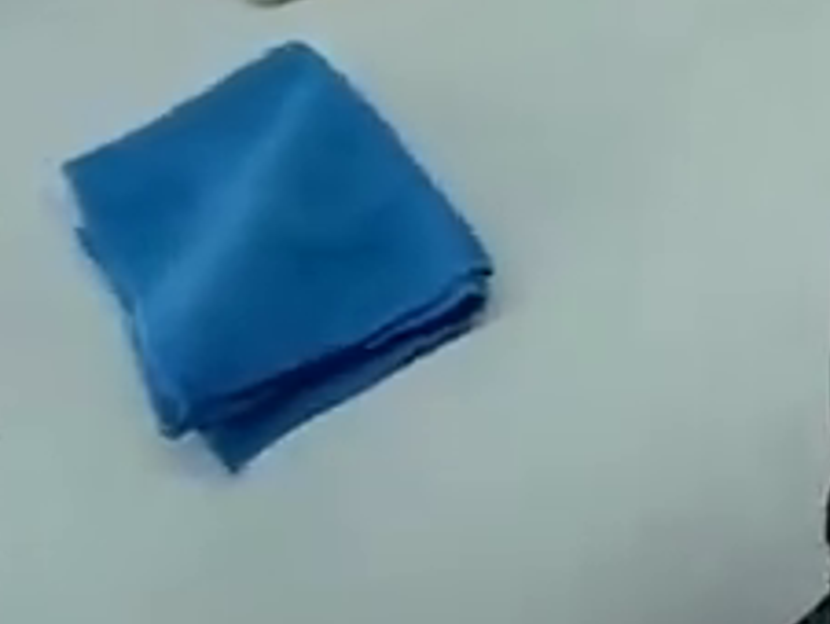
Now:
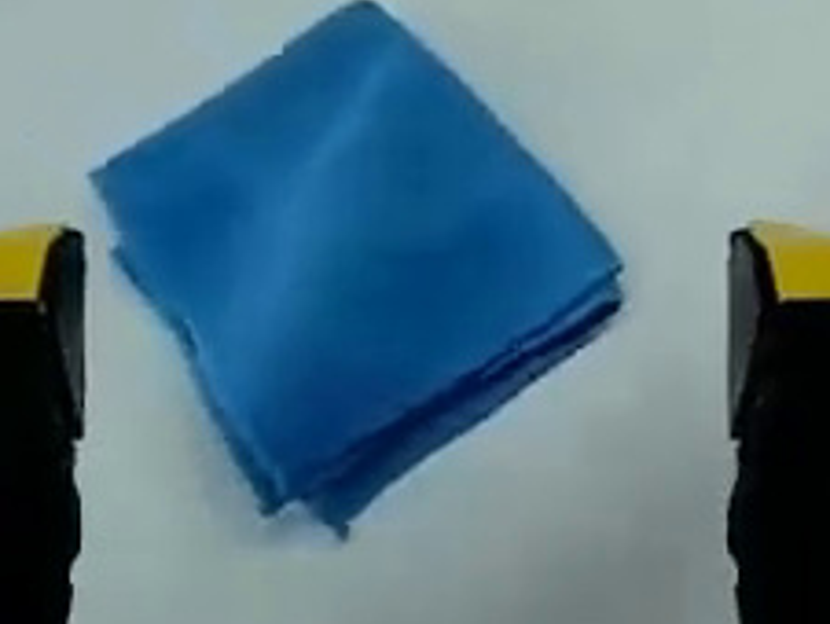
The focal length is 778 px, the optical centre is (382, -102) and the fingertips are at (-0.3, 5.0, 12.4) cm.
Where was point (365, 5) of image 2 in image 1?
[297, 46]
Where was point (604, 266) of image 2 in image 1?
[470, 264]
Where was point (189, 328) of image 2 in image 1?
[129, 292]
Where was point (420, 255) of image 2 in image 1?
[320, 246]
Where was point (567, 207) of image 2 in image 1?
[449, 215]
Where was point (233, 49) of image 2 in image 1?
[184, 78]
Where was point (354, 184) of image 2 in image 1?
[273, 187]
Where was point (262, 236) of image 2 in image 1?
[197, 223]
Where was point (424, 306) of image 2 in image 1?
[317, 288]
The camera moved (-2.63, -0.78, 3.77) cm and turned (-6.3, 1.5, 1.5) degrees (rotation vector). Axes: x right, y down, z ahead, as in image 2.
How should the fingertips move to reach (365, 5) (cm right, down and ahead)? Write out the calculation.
Same point in image 1: (297, 46)
Lens distortion: small
Corrected for the turn = (297, 46) rotated by (6.3, -1.5, -1.5) degrees = (280, -38)
Disparity in x = 280 - 365 = -85 px
Pixels from centre = 280 - 382 = -102 px
Depth = (focal length · move right - pixels from centre · move ahead) / disparity = (778 · (-2.63) - (-102) · 3.77) / (-85) = (-2046.14 - (-384.54)) / (-85) = -1661.6 / (-85) = 19.5 cm
Right of the camera = (x - centre x) · depth / focal length = (365 - 382) · 19.5 / 778 = -0.4 cm
Down from the camera = (y - centre y) · depth / focal length = (5 - (-102)) · 19.5 / 778 = 2.7 cm
Offset = (right, down, depth) - fingertips = (-0.4, 2.7, 19.5) - (-0.3, 5.0, 12.4) = (-0.1, -2.3, 7.1) cm
Would the fingertips close on that exact spot? no
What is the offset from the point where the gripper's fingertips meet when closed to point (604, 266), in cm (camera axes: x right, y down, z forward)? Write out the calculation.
Same point in image 1: (470, 264)
Lens distortion: too large to triangulate
Depth ≈ 14.8 cm
Right of the camera ≈ 4.7 cm
Down from the camera ≈ 7.9 cm
Offset = (right, down, depth) - fingertips = (4.7, 7.9, 14.8) - (-0.3, 5.0, 12.4) = (5.0, 2.9, 2.4) cm
Would the fingertips close on that exact spot? no
